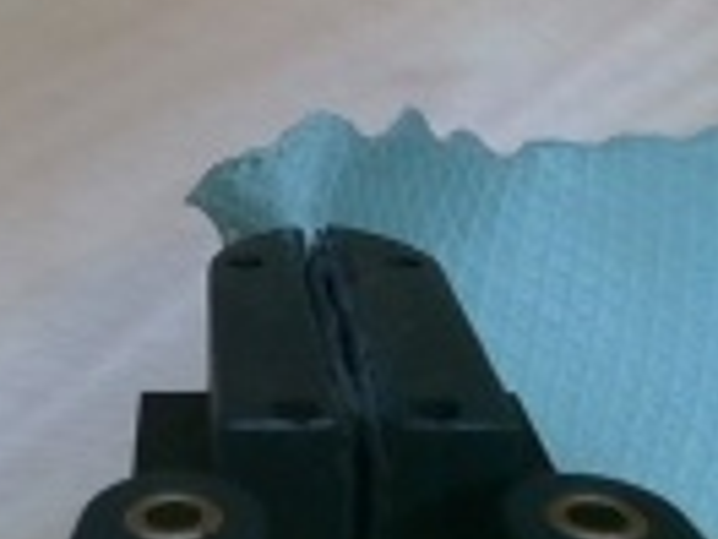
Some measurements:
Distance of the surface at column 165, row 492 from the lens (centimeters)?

approximately 7.6 cm

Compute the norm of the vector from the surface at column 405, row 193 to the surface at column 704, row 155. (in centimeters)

approximately 4.3 cm

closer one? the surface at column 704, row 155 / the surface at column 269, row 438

the surface at column 269, row 438

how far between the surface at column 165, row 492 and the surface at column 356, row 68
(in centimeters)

approximately 11.6 cm

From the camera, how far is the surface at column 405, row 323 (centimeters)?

approximately 9.6 cm

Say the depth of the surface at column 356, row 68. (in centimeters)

approximately 18.2 cm

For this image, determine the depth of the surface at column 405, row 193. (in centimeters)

approximately 16.3 cm

